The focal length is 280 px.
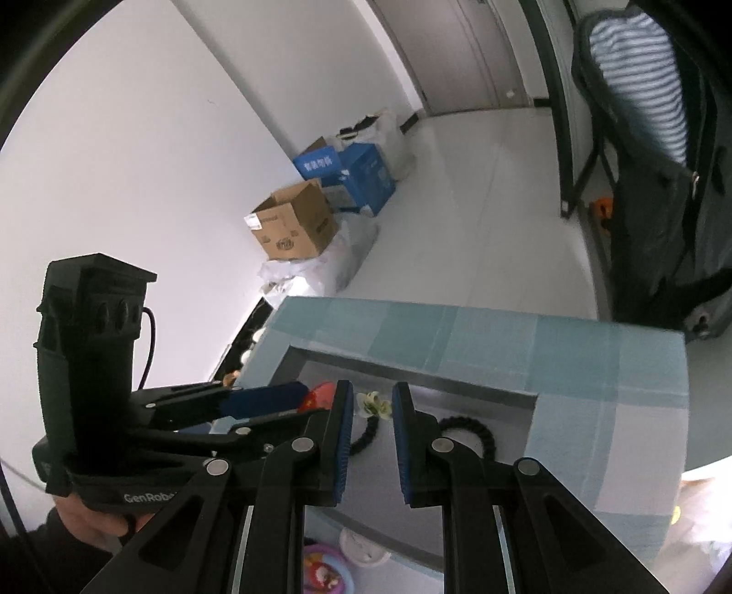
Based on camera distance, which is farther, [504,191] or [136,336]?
[504,191]

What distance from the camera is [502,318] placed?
219 mm

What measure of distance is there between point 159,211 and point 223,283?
38.5 centimetres

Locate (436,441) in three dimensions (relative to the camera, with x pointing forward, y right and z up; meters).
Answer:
(0.079, 0.019, -0.038)

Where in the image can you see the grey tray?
(412, 377)

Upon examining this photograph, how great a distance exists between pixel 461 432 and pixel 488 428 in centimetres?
1.9

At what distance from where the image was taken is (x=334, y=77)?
116.7 centimetres

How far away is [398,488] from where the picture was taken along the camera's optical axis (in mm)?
172

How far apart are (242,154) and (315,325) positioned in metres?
0.989

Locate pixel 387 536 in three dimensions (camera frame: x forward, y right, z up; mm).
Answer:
(149, 9, -150)

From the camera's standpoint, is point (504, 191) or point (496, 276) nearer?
point (496, 276)

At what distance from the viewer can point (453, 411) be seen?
18.3 cm

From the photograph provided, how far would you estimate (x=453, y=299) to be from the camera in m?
0.784

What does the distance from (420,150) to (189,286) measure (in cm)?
145.1

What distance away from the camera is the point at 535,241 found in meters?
0.766

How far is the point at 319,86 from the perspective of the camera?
3.645ft

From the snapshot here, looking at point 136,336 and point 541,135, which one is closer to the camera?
point 136,336

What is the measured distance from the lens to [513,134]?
4.027 ft
